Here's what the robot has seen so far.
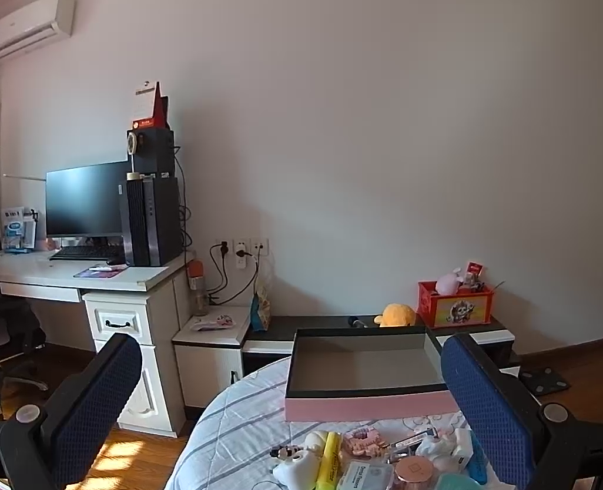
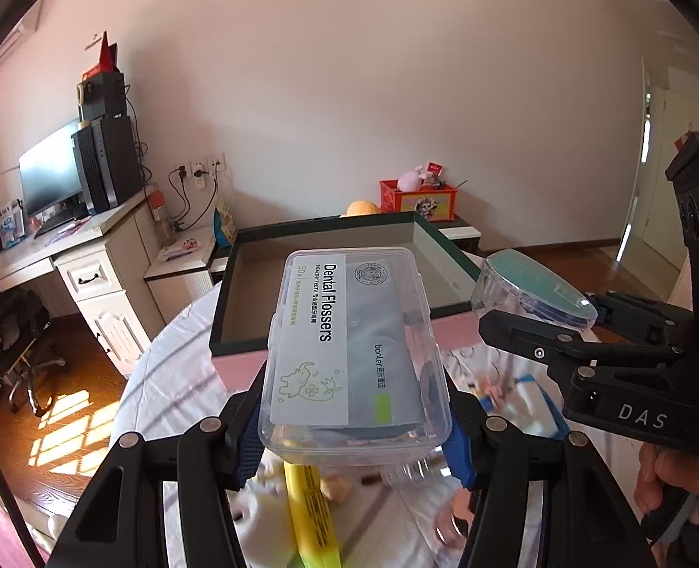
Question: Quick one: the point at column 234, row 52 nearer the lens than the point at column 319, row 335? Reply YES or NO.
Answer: NO

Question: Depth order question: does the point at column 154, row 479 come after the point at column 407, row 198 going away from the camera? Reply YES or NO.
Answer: NO

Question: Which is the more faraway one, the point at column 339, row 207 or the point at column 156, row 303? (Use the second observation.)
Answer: the point at column 339, row 207

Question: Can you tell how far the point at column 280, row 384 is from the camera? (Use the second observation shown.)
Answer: 0.10 m

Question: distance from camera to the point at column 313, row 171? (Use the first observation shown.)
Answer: 1.64 m

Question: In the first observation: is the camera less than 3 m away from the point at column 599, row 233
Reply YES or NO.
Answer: YES

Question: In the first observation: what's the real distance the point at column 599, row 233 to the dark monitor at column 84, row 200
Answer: 2.85 m

